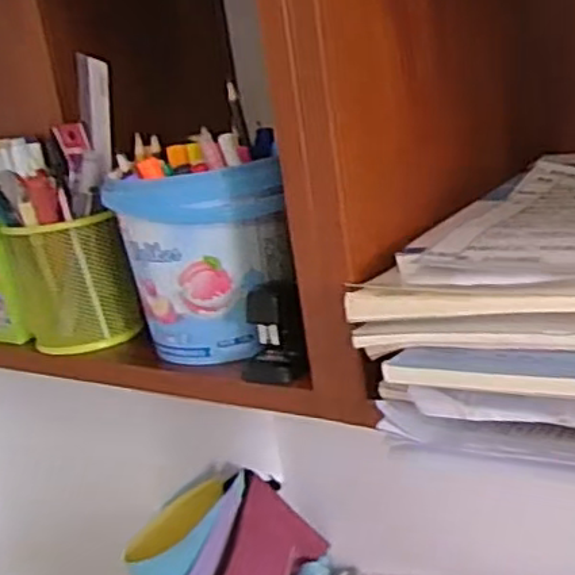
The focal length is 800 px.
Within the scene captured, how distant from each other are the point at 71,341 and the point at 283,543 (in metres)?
0.389

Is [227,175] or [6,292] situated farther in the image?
[6,292]

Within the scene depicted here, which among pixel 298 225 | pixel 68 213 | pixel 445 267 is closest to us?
pixel 445 267

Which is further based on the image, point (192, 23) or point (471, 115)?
point (192, 23)

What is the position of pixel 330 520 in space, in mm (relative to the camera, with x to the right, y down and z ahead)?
(53, 285, 968)

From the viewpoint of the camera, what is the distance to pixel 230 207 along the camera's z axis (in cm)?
51.6

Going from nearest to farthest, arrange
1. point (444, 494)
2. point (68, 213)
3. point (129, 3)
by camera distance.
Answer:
1. point (68, 213)
2. point (129, 3)
3. point (444, 494)

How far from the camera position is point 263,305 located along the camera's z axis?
0.493 m

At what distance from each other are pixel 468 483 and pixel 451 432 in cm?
62.5

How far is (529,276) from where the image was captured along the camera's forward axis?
1.192 feet

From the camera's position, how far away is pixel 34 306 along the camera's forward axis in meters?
0.642

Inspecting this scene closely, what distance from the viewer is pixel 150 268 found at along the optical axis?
1.758 feet

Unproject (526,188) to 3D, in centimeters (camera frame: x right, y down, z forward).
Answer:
(15.7, -6.5, 51.2)

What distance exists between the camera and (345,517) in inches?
38.10

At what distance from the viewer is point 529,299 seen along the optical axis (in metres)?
0.357

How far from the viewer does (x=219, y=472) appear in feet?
2.878

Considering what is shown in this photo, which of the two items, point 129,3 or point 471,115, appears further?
point 129,3

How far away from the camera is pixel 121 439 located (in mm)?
1075

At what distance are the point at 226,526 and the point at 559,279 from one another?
536 mm

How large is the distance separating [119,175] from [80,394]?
20.71 inches

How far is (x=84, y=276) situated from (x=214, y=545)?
323 mm

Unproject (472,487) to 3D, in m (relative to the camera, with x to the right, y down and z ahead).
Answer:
(0.230, 0.248, 0.967)

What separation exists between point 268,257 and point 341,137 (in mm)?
139
